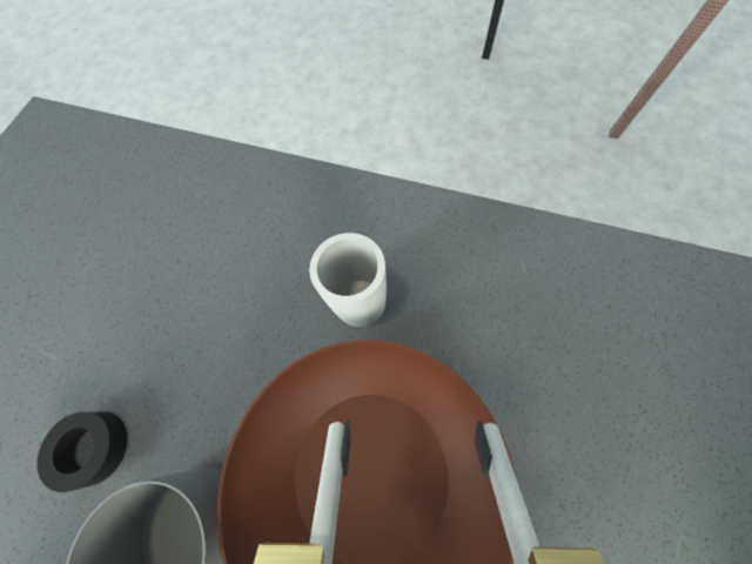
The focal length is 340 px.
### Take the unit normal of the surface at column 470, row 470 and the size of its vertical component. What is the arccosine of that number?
42°.

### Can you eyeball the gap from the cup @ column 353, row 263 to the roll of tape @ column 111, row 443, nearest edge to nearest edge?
195 millimetres.

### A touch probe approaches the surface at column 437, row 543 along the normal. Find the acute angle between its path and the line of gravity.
35°.

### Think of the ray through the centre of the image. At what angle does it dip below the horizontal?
69°.

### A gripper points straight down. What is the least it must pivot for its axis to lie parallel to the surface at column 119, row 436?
0°.

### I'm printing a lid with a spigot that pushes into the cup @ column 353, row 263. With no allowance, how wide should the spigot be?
42 millimetres.

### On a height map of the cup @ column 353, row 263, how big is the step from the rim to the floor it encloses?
77 millimetres.

